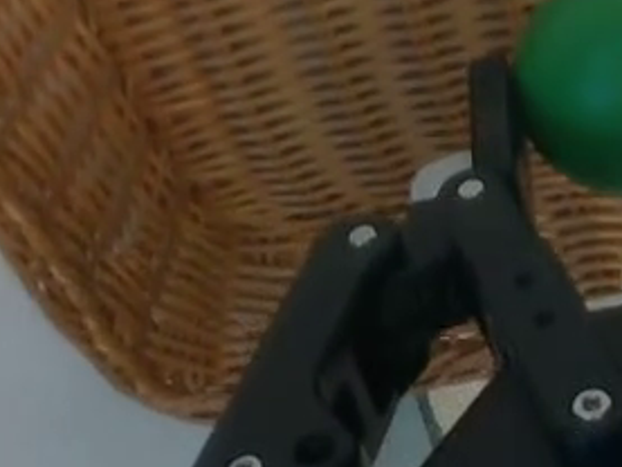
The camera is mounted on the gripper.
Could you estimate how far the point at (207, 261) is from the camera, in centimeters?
Around 42.3 cm.
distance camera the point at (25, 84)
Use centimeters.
I'd estimate 36.4 cm.
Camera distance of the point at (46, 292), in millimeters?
Looks like 383 mm.
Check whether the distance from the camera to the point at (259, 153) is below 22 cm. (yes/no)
No.
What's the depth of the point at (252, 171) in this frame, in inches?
Looks like 16.1 in.
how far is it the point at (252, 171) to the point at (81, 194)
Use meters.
Straight line: 0.052 m.
